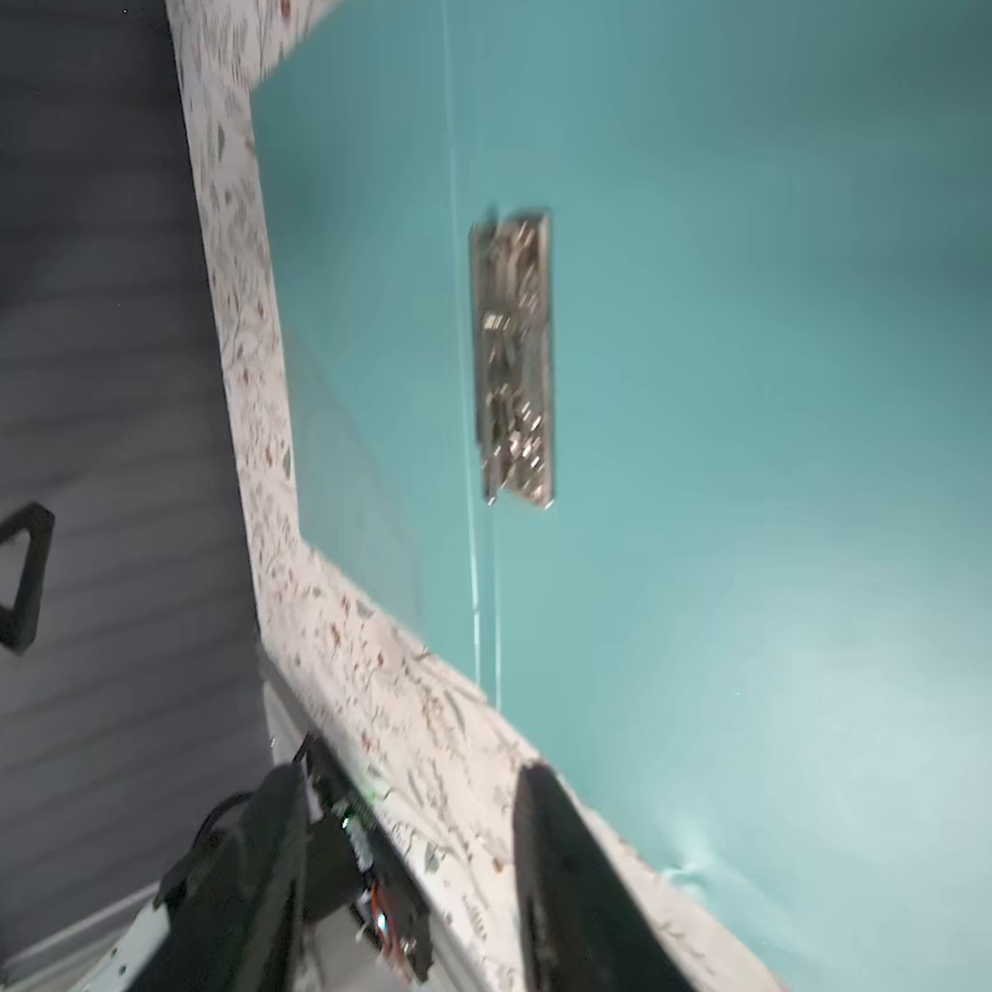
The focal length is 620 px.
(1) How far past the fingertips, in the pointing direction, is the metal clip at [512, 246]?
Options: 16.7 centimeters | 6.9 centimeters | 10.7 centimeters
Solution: 16.7 centimeters
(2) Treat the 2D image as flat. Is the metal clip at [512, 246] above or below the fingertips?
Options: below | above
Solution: above
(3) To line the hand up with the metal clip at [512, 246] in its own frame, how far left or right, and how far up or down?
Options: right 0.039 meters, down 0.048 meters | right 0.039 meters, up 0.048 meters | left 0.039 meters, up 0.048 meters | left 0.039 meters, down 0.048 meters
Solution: right 0.039 meters, up 0.048 meters
